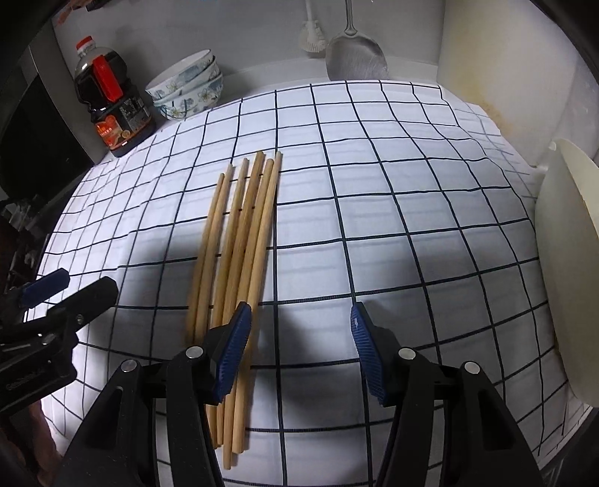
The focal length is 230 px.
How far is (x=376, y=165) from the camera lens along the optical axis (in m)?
0.187

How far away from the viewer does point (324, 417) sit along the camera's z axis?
0.336ft

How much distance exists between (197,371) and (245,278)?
0.082 metres

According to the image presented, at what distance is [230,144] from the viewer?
0.761ft

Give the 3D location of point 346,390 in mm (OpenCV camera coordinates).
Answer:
(25, 74, 109)

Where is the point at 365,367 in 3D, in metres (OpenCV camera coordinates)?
(0.028, 0.048, 0.088)

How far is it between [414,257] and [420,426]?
0.117 metres

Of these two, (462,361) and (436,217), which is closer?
(462,361)

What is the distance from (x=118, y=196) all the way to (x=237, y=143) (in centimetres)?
17.9

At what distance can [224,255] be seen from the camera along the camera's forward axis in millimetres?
157

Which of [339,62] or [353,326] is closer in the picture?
[353,326]

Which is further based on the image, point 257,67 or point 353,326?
point 257,67

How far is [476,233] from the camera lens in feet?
0.465

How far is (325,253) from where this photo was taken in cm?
15.2

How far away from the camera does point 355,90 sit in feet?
0.786

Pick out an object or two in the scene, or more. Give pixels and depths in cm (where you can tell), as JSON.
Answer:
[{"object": "cream bowl", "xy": [561, 269]}, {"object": "white checked cloth", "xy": [373, 209], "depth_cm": 16.4}]

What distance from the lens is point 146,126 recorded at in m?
0.291

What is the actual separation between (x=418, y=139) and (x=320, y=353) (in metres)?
0.227
